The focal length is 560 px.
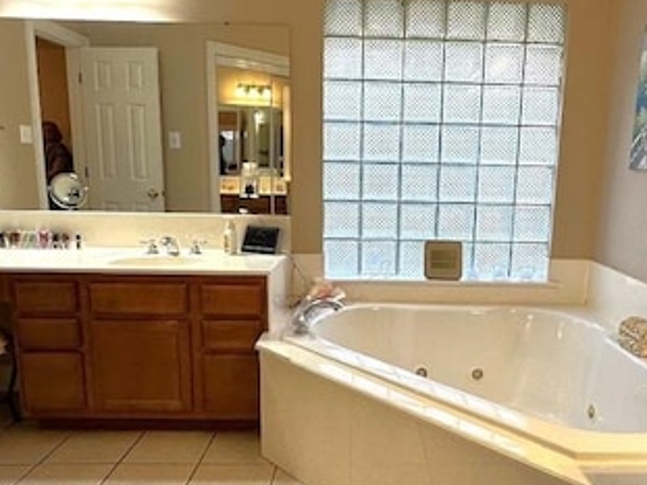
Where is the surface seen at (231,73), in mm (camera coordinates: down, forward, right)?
(-815, 2823, -420)

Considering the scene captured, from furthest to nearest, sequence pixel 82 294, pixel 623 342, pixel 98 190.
pixel 98 190
pixel 82 294
pixel 623 342

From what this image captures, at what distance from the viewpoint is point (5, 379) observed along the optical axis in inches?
122

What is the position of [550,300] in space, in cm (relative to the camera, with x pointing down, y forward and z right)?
(31, 280, 120)

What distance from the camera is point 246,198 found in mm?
2896

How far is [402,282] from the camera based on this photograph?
287cm

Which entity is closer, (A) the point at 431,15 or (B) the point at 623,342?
(B) the point at 623,342

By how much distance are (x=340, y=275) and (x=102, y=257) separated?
1155mm

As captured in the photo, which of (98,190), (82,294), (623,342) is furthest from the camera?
(98,190)

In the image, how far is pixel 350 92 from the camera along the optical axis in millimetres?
2843

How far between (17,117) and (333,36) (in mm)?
1598

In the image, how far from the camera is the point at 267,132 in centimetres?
284

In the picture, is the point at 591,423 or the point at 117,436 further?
the point at 117,436

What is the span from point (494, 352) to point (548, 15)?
1.67 meters

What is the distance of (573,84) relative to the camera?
2663 mm

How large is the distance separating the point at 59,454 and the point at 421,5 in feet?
8.61

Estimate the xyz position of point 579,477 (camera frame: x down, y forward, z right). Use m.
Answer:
(0.59, 1.31, 0.65)

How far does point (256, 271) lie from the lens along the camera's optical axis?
243 cm

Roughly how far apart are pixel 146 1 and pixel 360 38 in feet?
3.38

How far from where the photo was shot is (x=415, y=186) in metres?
2.88

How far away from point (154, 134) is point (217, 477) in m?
1.65

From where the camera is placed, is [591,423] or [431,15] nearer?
[591,423]

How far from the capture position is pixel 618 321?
240 centimetres
